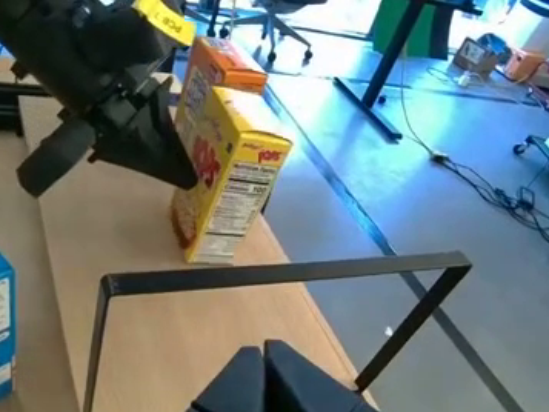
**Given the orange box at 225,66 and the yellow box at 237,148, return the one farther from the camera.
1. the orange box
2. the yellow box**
1

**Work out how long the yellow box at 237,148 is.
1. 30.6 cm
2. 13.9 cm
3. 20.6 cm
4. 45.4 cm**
2

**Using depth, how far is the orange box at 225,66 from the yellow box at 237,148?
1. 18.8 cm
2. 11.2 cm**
2

